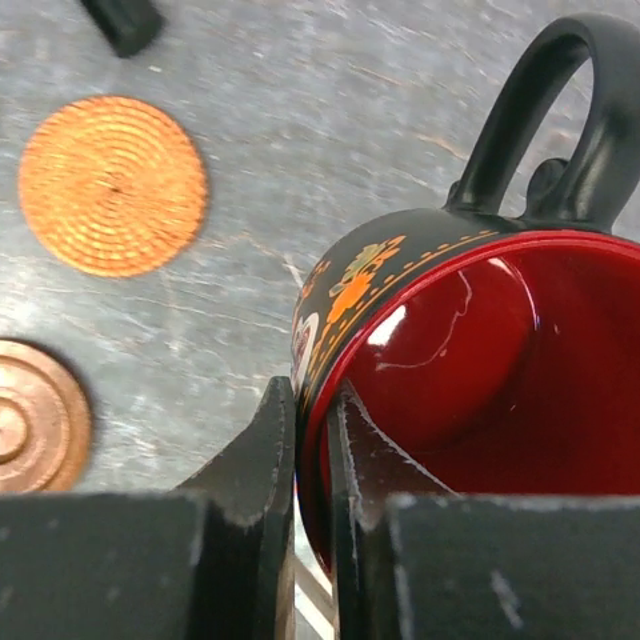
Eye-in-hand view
Would rotating the camera to the left push the woven tan coaster at pixel [114, 186] further from the centre of view?
Answer: no
If the image were cropped to keep only x < width / 2, would the woven tan coaster at pixel [114, 186] be cut out?
Answer: no
